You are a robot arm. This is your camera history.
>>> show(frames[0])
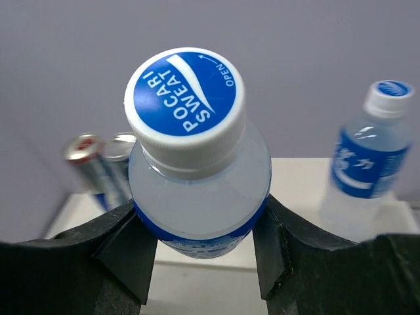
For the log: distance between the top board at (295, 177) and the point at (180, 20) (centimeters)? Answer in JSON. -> {"result_cm": 35}
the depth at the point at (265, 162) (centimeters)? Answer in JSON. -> {"result_cm": 10}
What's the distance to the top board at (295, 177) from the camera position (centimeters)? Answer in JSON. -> {"result_cm": 42}
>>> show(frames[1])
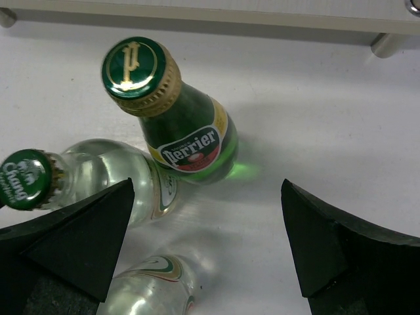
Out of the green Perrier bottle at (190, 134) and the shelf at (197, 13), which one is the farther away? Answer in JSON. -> {"result": "shelf"}
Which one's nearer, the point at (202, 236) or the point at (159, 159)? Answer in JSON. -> {"result": "point at (159, 159)"}
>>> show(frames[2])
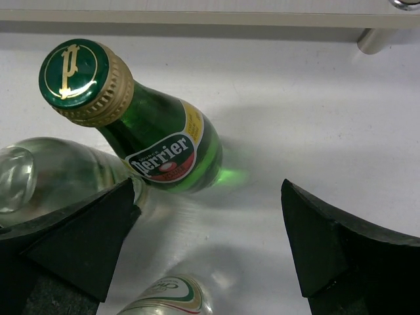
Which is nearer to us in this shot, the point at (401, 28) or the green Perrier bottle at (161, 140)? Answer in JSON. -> {"result": "green Perrier bottle at (161, 140)"}
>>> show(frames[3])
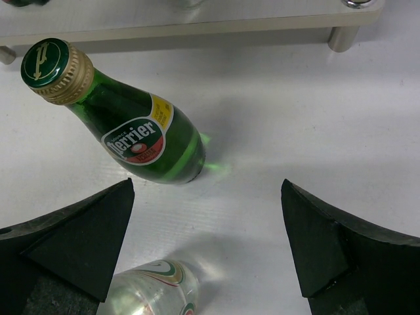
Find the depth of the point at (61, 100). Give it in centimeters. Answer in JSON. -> {"result_cm": 12}
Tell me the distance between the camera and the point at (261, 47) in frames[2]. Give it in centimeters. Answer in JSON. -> {"result_cm": 27}
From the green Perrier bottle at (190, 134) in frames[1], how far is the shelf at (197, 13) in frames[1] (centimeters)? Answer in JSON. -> {"result_cm": 16}
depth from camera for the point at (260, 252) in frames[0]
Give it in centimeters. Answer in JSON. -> {"result_cm": 11}
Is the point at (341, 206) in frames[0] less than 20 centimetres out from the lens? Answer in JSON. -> {"result": false}
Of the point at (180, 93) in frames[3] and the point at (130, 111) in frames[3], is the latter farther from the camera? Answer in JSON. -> {"result": false}
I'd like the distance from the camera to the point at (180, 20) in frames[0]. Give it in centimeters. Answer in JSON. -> {"result_cm": 47}
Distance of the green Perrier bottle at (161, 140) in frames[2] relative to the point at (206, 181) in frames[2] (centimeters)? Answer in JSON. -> {"result_cm": 9}
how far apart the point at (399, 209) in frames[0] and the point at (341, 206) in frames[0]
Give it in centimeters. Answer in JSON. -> {"result_cm": 59}
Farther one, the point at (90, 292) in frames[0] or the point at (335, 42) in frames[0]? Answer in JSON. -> {"result": "point at (335, 42) in frames[0]"}
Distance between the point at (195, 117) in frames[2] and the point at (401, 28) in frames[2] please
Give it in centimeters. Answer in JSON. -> {"result_cm": 19}
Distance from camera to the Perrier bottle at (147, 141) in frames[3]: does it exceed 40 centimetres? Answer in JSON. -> {"result": false}
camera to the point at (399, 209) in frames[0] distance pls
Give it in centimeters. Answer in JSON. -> {"result_cm": 74}
